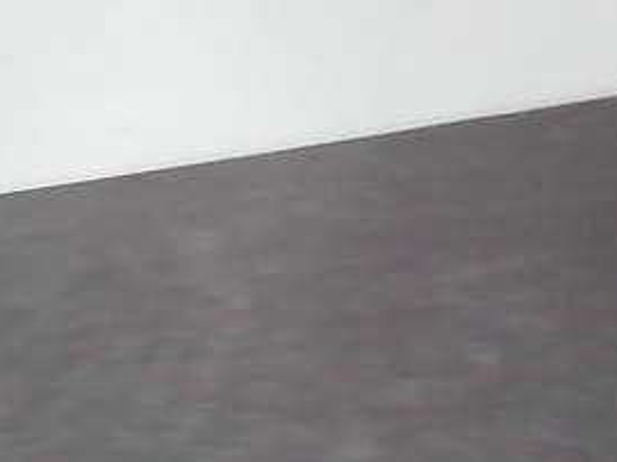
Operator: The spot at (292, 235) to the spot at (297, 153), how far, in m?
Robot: Approximately 0.123 m.
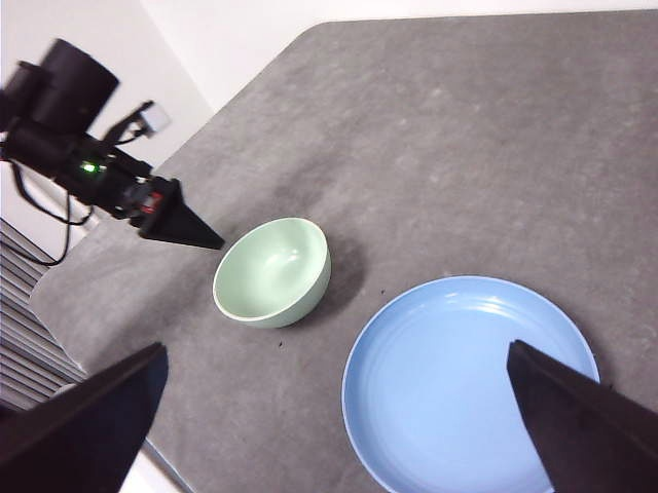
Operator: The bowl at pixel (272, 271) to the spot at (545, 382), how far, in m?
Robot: Approximately 0.476 m.
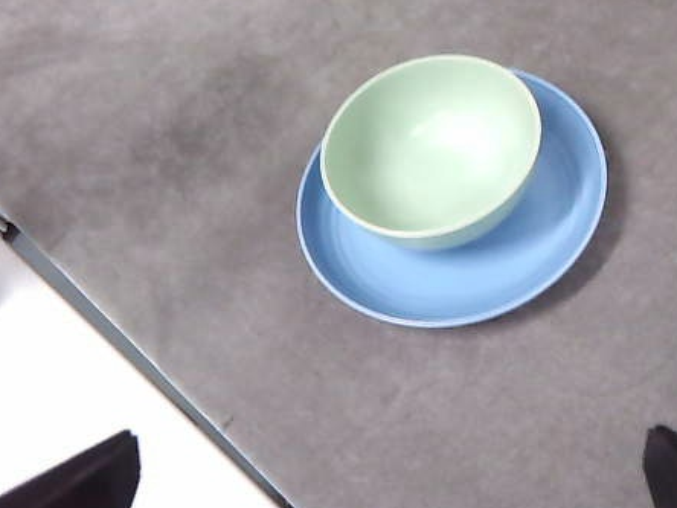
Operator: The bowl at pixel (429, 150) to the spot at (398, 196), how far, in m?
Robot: Approximately 0.040 m.
